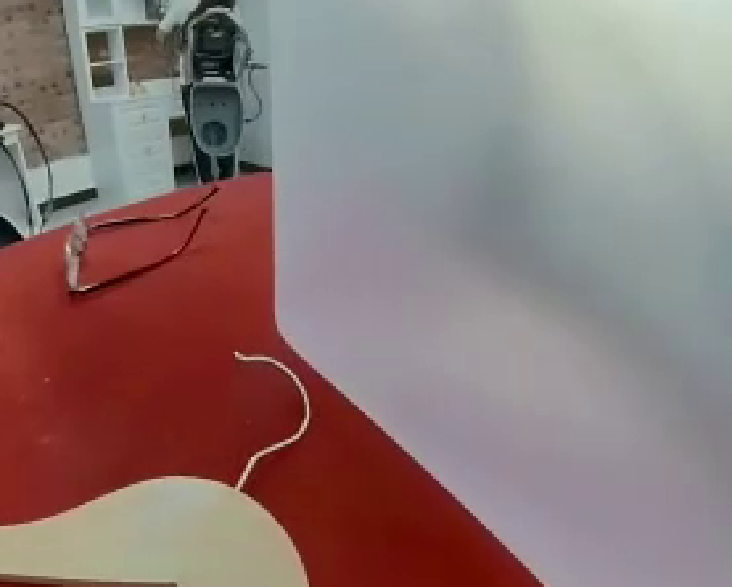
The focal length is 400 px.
- camera to pixel (223,474) distance pls
Answer in centimetres. Return JSON.
- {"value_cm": 15.0}
- Does the camera see pixel (157,99) from a shorter distance than pixel (366,104)? Return JSON.
- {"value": false}
- For the log: distance between pixel (366,104) and pixel (223,474) in centimetres? Return JSON.
- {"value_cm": 15.4}
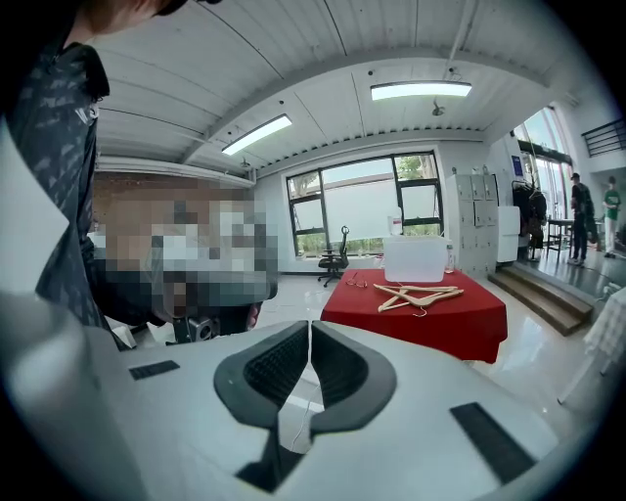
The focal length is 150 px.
- camera to the container seen at (415,259) distance pls
Answer in centimetres. Return JSON.
- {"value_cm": 73.7}
- Does the camera see pixel (340,151) from a shorter distance than pixel (239,130)? Return JSON.
- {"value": false}
- For the log: distance between the container seen at (415,259) and pixel (239,130) in centimetres? Return JSON.
- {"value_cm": 300.5}
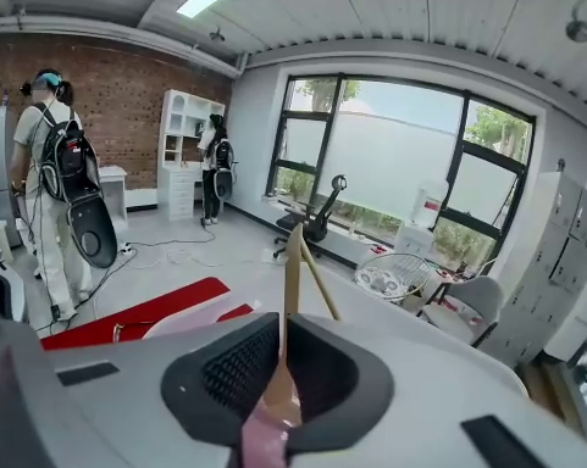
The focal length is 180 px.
- camera to pixel (436,297) distance pls
Answer in centimetres. Return JSON.
- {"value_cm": 132.9}
- Does the camera see pixel (116,316) from a shorter distance than pixel (206,202)? Return JSON.
- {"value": true}
- For the log: distance between pixel (305,341) and pixel (193,110) in centimetres? Return JSON.
- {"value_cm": 357.2}
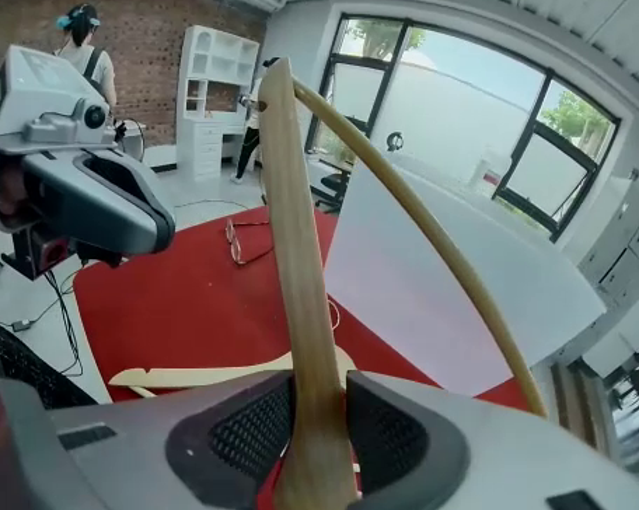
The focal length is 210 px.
- camera to pixel (202,247) distance pls
Answer in centimetres. Return JSON.
- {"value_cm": 39.3}
- Does the camera see pixel (185,111) from a shorter distance than pixel (397,357)? Return JSON.
- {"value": false}
- For the log: distance between pixel (397,357) and pixel (219,123) in centimetres? Return JSON.
- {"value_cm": 316.5}
